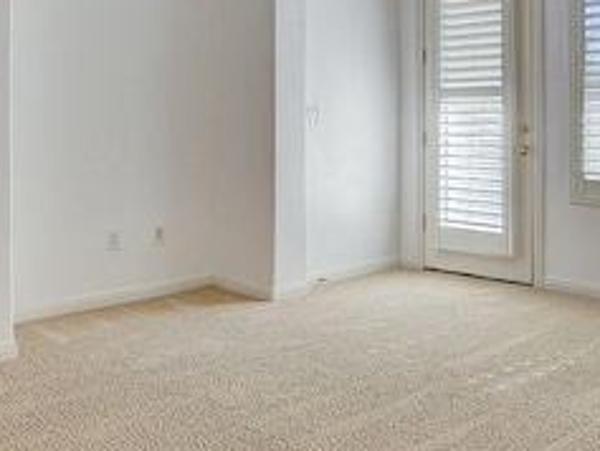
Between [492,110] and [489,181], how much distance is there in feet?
1.64

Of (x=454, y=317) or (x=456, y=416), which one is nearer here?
(x=456, y=416)

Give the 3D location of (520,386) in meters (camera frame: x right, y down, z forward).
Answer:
(0.95, 0.67, 3.42)

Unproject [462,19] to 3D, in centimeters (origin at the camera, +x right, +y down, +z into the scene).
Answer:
(118, -149, 544)

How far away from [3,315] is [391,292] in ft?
7.79

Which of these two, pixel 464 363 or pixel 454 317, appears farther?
pixel 454 317

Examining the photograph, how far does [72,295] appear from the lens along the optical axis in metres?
4.86

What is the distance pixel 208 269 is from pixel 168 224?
0.46 meters

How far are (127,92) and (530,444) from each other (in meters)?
3.22

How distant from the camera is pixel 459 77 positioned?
5.51 metres

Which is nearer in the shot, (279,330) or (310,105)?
(279,330)

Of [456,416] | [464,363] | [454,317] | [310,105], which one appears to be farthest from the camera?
[310,105]

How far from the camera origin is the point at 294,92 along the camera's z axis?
5.03 meters

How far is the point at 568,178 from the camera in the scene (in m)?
4.99

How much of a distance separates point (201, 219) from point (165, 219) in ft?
0.93

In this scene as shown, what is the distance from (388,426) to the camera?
3.05 m

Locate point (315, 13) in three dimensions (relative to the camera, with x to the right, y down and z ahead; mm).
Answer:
(110, -1484, 5333)

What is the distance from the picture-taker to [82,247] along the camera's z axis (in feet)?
16.0

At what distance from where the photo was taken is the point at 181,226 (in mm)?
5326

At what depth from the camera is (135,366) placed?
152 inches

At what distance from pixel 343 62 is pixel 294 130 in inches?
31.5

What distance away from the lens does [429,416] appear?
313 centimetres

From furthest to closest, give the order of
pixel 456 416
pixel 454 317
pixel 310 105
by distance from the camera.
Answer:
pixel 310 105
pixel 454 317
pixel 456 416
